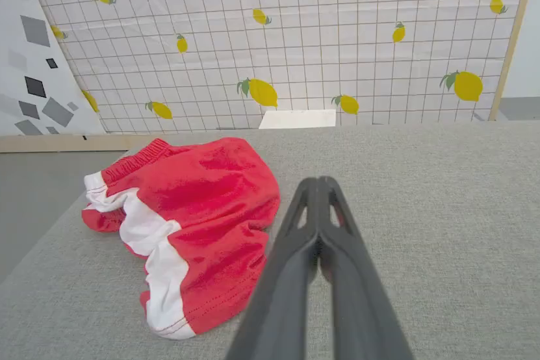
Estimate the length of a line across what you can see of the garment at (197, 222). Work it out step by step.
Physical size ≈ 13.9 cm
Edges: (142, 257), (273, 176)
Apparent size = √((273 − 142)² + (257 − 176)²) = 154 px
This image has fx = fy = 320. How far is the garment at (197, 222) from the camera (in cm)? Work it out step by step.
Distance = focal length × physical size / apparent size = 320 × 13.9 / 154 = 28.9 cm
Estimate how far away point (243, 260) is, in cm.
24.2
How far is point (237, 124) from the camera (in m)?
1.037
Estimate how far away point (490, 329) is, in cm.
20.5
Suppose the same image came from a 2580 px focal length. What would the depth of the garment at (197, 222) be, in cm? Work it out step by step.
Distance = focal length × physical size / apparent size = 2580 × 13.9 / 154 = 232.9 cm
